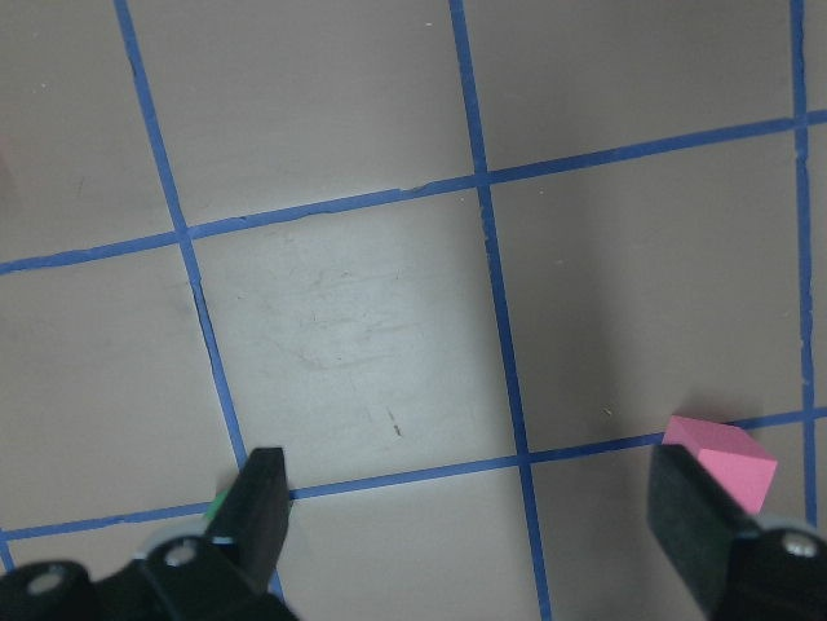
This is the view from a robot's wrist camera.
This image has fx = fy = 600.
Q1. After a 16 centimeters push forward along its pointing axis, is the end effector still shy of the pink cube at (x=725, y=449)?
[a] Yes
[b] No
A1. [a]

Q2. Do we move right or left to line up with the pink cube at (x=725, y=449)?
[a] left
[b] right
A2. [b]

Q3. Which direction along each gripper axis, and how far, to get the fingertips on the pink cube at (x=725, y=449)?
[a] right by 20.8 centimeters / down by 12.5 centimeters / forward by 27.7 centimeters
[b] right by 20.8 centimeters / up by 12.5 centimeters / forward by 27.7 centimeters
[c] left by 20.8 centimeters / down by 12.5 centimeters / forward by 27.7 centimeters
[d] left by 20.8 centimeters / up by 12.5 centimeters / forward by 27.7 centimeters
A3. [a]

